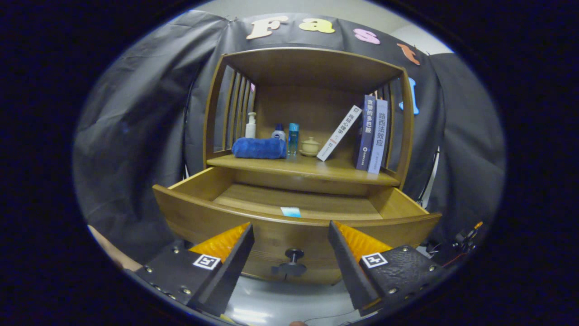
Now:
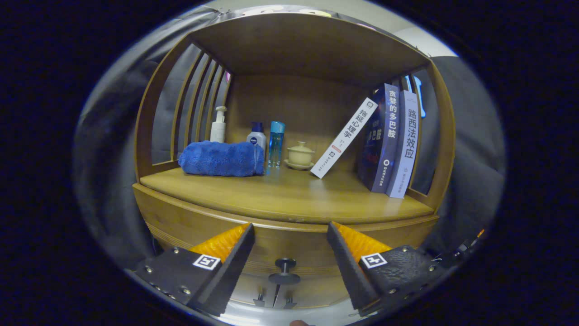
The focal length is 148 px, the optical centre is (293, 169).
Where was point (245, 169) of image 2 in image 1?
[275, 154]
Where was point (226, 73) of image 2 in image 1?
[252, 85]
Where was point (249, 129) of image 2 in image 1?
[273, 128]
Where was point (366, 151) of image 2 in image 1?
[356, 142]
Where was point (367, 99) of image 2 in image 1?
[354, 106]
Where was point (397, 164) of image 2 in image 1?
[372, 150]
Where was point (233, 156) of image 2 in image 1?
[267, 146]
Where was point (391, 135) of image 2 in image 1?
[368, 131]
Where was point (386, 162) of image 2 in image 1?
[365, 149]
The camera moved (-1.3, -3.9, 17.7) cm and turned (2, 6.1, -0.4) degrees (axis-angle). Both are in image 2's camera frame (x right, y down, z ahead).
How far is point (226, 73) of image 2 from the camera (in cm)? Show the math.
Same point in image 1: (252, 85)
Lens distortion: too large to triangulate
Depth ≈ 37.3 cm
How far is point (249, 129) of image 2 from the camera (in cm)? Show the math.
Same point in image 1: (273, 128)
Lens distortion: too large to triangulate
Depth ≈ 46.8 cm
